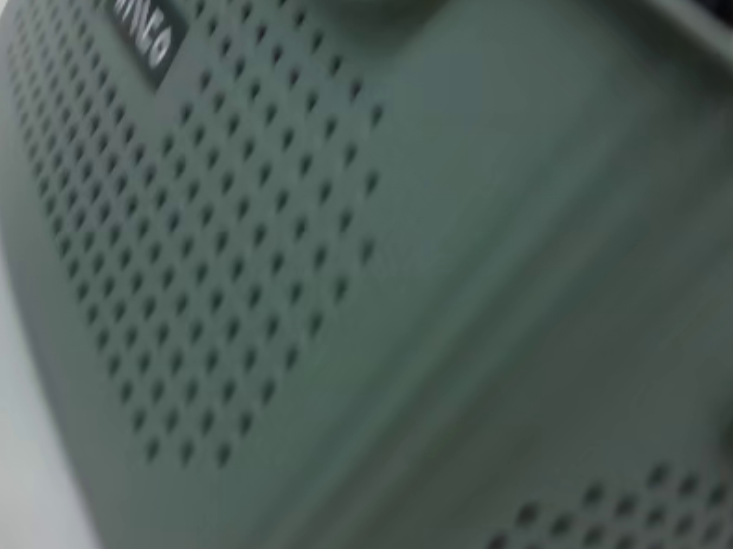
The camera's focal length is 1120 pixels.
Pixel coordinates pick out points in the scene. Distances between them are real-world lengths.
<question>How far is pixel (x=704, y=421) to pixel (x=43, y=282)? A rough figure will do.</question>
<answer>21 centimeters</answer>
<question>Which is farther away in this picture, pixel (x=704, y=421) or pixel (x=43, y=282)?</question>
<answer>Pixel (x=43, y=282)</answer>
<question>How far are pixel (x=693, y=360) and pixel (x=726, y=184) from each other? A rough figure will do.</question>
<answer>4 centimeters</answer>
